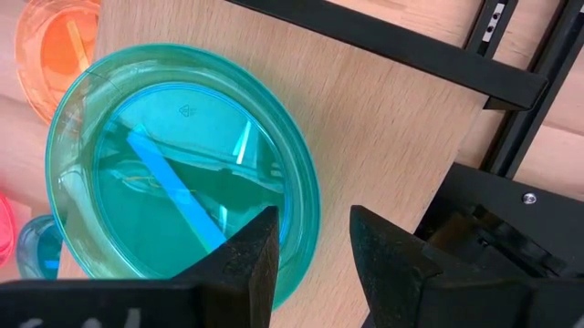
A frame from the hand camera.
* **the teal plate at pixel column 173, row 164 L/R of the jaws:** Left
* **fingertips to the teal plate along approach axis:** 6 cm
